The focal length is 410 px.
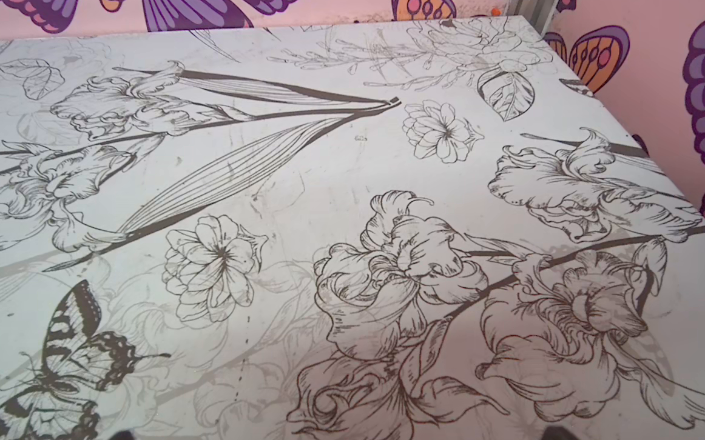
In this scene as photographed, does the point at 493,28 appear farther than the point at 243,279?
Yes

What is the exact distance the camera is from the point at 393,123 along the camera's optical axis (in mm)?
303

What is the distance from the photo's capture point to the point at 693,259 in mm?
239

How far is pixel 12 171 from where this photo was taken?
0.250 metres

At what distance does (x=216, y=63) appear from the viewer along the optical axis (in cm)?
33.9

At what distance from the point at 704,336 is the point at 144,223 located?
0.301 meters

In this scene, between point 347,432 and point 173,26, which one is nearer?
point 347,432

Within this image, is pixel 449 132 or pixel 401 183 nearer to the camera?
pixel 401 183

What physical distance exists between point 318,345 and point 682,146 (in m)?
0.310

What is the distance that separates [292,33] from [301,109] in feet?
0.353

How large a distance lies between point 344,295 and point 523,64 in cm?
27.3

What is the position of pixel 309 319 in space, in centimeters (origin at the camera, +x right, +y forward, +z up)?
(-2.1, 20.1, -4.6)

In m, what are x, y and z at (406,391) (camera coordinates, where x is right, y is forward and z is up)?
(0.024, 0.182, -0.072)

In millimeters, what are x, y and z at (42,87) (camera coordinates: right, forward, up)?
(-237, 306, 94)

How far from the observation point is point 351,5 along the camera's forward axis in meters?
0.415

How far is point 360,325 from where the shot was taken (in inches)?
7.91

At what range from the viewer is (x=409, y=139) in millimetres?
292

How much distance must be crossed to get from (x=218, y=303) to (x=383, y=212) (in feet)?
0.349

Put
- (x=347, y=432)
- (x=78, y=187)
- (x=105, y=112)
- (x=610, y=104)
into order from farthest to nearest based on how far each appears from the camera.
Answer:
(x=610, y=104) > (x=105, y=112) > (x=78, y=187) > (x=347, y=432)

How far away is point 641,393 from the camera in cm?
18.8

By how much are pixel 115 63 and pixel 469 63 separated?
0.298 meters

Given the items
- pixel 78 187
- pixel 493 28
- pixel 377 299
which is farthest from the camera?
pixel 493 28

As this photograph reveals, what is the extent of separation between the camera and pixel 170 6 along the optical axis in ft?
1.251
